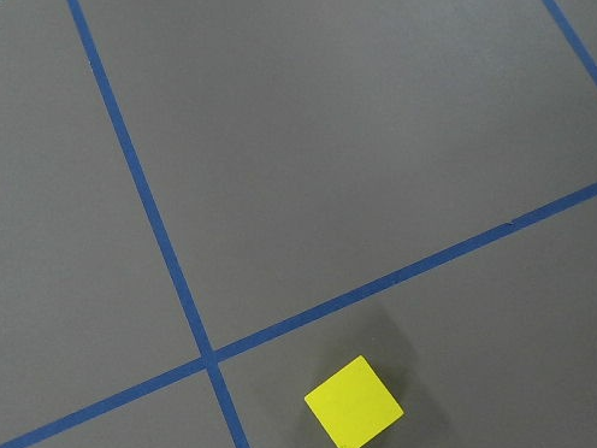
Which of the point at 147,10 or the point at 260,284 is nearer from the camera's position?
the point at 260,284

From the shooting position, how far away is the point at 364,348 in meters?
0.44

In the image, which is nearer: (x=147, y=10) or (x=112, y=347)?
(x=112, y=347)

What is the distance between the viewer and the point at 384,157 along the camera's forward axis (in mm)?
482

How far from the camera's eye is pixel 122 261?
1.535 feet

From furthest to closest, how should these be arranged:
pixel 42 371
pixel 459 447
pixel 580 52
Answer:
1. pixel 580 52
2. pixel 42 371
3. pixel 459 447

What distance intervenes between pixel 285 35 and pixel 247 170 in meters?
0.14

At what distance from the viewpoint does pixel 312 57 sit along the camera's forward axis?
0.51 metres

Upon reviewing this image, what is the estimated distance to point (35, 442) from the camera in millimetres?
429

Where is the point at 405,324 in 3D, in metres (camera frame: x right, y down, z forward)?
(0.085, 0.080, 0.440)

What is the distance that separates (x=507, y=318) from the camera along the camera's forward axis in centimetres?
43.7

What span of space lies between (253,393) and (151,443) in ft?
0.28

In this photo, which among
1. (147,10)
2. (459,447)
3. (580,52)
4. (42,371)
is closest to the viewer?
(459,447)

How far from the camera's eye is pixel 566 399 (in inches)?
16.43

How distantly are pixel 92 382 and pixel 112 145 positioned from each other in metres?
0.20

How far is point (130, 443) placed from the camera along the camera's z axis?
0.42 m

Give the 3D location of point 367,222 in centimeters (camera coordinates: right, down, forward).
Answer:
(5.8, -0.1, 46.7)

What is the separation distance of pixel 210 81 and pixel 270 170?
10.3cm

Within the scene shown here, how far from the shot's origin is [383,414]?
0.38 m

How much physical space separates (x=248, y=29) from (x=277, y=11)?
32mm

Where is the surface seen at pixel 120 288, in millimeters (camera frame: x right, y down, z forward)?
(-147, 53, 461)

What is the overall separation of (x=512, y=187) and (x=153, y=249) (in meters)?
0.30

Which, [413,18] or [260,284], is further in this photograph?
[413,18]
